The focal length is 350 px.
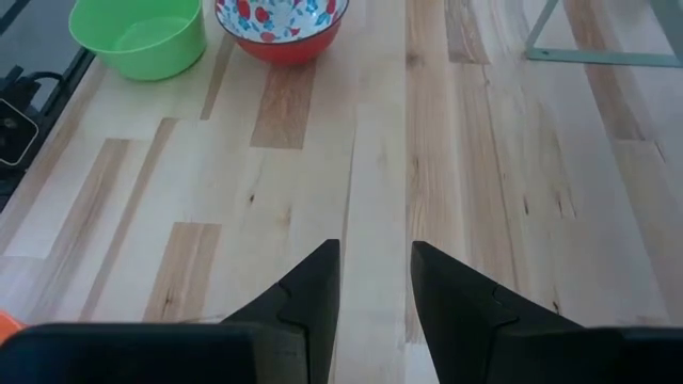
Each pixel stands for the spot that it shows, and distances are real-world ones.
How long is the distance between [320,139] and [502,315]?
255 mm

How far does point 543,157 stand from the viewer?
0.947 ft

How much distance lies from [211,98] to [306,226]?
0.534 ft

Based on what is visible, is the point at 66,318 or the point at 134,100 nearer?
the point at 66,318

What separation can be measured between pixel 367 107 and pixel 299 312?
0.906ft

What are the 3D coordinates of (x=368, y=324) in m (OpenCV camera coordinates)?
(0.018, 0.087, 0.230)

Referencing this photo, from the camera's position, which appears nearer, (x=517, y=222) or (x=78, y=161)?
(x=517, y=222)

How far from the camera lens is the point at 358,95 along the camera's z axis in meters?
0.33

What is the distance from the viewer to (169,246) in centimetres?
25.8

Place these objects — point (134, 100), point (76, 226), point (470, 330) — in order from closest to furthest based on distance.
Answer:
point (470, 330) < point (76, 226) < point (134, 100)

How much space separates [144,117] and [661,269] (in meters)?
0.43

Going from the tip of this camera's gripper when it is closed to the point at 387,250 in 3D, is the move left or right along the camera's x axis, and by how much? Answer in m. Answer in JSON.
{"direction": "right", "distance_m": 0.023}

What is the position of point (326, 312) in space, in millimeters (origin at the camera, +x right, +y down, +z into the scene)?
(-3, 26, 77)

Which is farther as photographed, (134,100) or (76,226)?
(134,100)

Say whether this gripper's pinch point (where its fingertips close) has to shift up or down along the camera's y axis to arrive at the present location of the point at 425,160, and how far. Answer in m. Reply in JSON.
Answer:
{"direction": "up", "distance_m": 0.047}

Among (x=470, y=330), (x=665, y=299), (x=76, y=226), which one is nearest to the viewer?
(x=470, y=330)

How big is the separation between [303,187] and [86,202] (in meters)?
0.18

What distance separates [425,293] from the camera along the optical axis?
91mm

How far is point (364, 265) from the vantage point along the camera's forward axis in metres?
0.25

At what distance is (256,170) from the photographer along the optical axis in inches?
11.36

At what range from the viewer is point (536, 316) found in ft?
0.20

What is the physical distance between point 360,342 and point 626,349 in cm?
20.7

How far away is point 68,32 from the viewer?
375 mm

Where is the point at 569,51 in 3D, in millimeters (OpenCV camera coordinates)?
(230, -144, 346)

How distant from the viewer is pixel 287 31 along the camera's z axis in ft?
1.17

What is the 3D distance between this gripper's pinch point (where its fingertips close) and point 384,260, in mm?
145

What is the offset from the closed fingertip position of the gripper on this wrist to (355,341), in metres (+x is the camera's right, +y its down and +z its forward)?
(-0.001, 0.078, 0.116)
